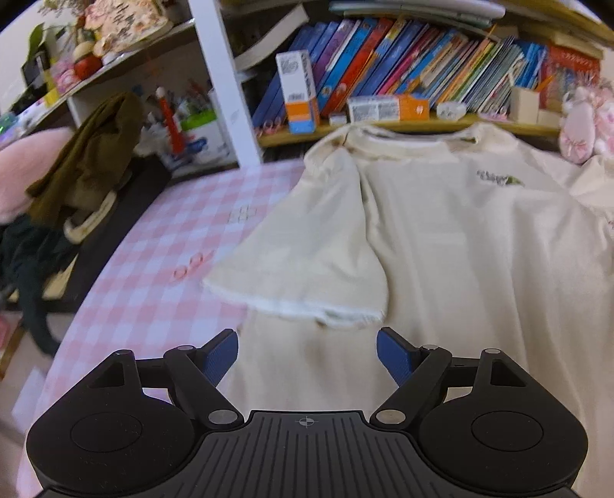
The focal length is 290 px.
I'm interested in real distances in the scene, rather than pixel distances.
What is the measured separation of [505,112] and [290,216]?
507 mm

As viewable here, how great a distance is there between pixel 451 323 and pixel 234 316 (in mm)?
179

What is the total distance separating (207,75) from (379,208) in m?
0.58

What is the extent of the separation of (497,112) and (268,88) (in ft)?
1.52

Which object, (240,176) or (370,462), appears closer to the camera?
(370,462)

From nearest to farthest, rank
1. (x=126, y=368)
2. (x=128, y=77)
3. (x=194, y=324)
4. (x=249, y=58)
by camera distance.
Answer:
(x=126, y=368), (x=194, y=324), (x=249, y=58), (x=128, y=77)

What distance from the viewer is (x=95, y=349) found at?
0.778ft

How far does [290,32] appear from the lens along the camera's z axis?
360 mm

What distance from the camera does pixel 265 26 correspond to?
0.49 metres

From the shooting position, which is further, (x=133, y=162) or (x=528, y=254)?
(x=133, y=162)

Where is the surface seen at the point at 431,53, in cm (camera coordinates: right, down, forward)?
(22.5, -38.4, 38.1)

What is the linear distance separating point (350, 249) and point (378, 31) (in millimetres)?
429

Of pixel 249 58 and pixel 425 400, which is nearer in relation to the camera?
pixel 425 400

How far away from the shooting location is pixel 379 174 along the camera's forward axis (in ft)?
1.22

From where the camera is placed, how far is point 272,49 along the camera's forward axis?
378mm

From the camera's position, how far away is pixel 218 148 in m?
0.53

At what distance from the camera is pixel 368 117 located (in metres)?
0.44

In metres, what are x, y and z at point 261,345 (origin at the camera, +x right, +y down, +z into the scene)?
(-0.036, 0.064, 0.213)

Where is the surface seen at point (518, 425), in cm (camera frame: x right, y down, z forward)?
(5.0, 3.9, 4.6)

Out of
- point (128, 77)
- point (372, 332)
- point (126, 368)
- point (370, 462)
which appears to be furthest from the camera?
point (128, 77)

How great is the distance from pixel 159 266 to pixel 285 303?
0.616 ft

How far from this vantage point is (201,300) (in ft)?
0.86

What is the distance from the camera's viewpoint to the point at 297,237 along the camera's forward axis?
0.969ft
